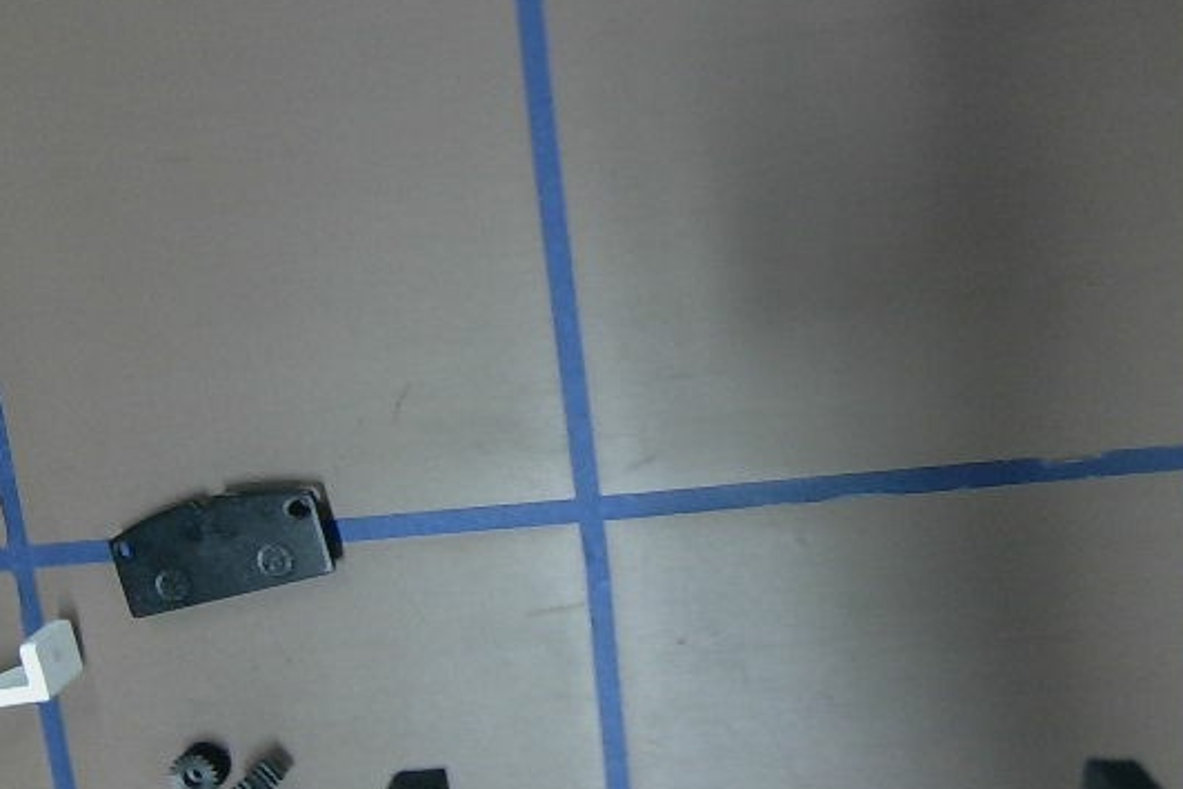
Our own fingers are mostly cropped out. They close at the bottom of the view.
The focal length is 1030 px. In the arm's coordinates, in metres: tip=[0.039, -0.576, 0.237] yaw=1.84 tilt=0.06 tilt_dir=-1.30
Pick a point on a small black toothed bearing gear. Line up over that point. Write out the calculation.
Small black toothed bearing gear: at (196, 774)
Where the gripper would land: (754, 491)
Offset right in the picture ≈ -0.235 m
Offset up in the picture ≈ -0.120 m
Picture right, in the arm's axes = (cos(yaw), sin(yaw)) = (cos(1.84), sin(1.84)) = (-0.266, 0.964)
Picture up, in the arm's axes = (-sin(yaw), cos(yaw)) = (-0.964, -0.266)
Move = offset right · picture right + offset up · picture up = -0.235 · (-0.266, 0.964) + (-0.120) · (-0.964, -0.266) = (0.178, -0.195) m
Goal = tip + move = (0.039, -0.576) + (0.178, -0.195) = (0.217, -0.771) m
Length of the move = √(0.178² + (-0.195)²) = 0.264 m
Lined up before moving (within 0.02 m)? 0.264 ≥ 0.02, so no
